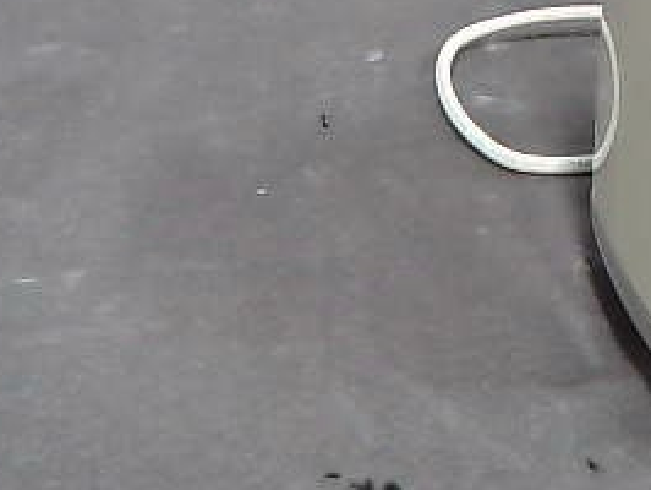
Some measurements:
The distance between the lens and the dark table @ (64, 346) is 38.2cm.
In this image, the depth of the spot at pixel (290, 282) is roughly 40.6cm.
The straight-line distance between the dark table @ (64, 346) and the spot at pixel (334, 447) is 11.0cm.
The depth at the spot at pixel (439, 481) is 30.8cm.
Along the camera's viewing axis, the spot at pixel (554, 346) is 35.7cm out.
The camera is separated from the spot at pixel (201, 395) by 35.2cm.
By my estimate, the spot at pixel (561, 111) is 51.1cm from the camera.
Measured from the camera, the spot at pixel (1, 278) is 42.5cm away.
